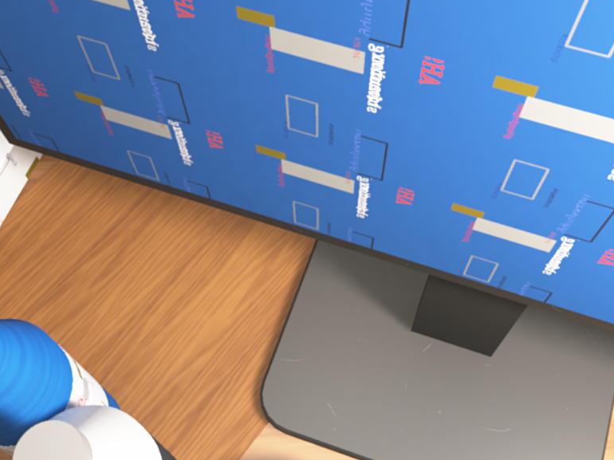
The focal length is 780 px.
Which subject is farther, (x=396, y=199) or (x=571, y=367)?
(x=571, y=367)

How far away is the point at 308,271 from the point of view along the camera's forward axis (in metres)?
0.55

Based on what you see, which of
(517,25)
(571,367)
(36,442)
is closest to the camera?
(517,25)

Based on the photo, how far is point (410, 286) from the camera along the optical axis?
0.54m

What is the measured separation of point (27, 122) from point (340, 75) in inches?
8.09

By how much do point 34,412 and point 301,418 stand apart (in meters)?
0.18

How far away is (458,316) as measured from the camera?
0.47 metres

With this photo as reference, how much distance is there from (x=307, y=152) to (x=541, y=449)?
272 millimetres

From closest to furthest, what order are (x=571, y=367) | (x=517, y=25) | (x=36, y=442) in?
(x=517, y=25)
(x=36, y=442)
(x=571, y=367)

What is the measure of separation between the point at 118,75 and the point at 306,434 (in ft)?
0.88

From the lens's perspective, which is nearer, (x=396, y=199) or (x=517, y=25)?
(x=517, y=25)

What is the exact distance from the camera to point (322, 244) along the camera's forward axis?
553 mm

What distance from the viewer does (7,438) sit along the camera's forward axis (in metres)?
0.38

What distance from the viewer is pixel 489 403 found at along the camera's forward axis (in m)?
0.50

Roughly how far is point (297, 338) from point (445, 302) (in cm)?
11.3

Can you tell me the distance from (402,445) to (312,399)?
64mm

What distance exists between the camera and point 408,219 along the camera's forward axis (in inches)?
14.23

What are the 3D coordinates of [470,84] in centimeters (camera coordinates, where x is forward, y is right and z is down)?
(26.1, 5.5, -4.8)

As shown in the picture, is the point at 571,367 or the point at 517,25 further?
the point at 571,367

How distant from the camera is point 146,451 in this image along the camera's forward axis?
0.37 meters

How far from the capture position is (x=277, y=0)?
25.6cm

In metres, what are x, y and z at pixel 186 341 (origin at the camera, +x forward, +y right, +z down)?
(0.535, -0.083, 0.076)

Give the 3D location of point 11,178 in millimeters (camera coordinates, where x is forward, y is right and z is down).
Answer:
(568, -215, -37)
